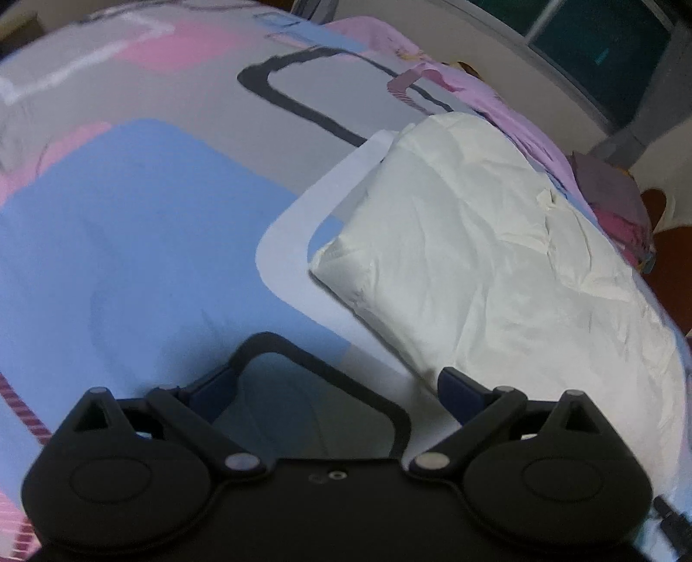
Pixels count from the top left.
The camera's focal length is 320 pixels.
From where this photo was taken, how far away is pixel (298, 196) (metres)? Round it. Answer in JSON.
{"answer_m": 0.22}

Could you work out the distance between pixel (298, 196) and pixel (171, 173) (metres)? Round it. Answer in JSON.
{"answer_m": 0.09}

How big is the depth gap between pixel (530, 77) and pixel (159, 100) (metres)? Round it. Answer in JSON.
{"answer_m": 0.97}

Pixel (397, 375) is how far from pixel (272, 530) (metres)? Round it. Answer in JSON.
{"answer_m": 0.15}

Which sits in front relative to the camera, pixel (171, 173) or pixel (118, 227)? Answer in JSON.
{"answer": "pixel (118, 227)"}

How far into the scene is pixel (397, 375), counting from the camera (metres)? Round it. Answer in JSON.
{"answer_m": 0.18}

